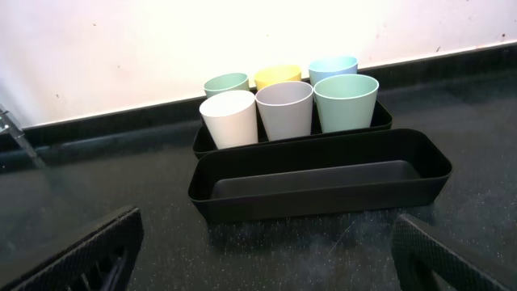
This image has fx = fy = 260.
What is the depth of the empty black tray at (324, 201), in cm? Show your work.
Physical size ≈ 26.5 cm
Opposite edges: (190, 185), (450, 164)
Size in pixels = √((450 − 190)² + (185 − 164)²) = 261 px
Distance = focal length × physical size / size in pixels = 260 × 26.5 / 261 = 26.4 cm
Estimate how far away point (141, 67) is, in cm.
47.3
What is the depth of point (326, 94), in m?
0.372
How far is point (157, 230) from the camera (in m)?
0.296
